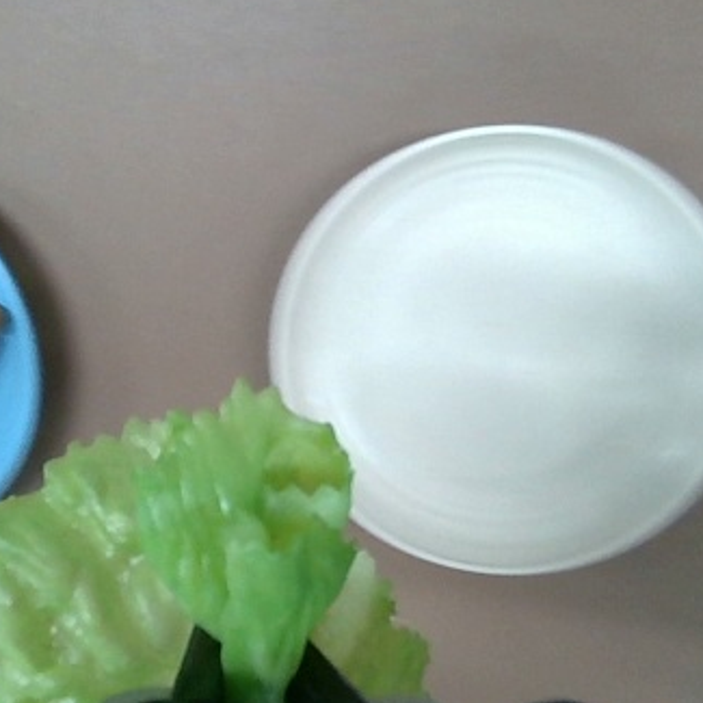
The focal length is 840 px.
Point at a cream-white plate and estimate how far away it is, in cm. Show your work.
Location: (513, 319)
Endpoints: (404, 149), (637, 541)
Span in the image = sqrt((637 - 404)^2 + (541 - 149)^2) = 456 px
Actual span ≈ 19.8 cm
Distance = focal length * actual span / span in the image = 840 * 19.8 / 456 = 36.5 cm
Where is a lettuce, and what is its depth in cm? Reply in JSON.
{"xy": [206, 515], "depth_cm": 15.1}
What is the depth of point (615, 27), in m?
0.34
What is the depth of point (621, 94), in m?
0.35
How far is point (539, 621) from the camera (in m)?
0.42
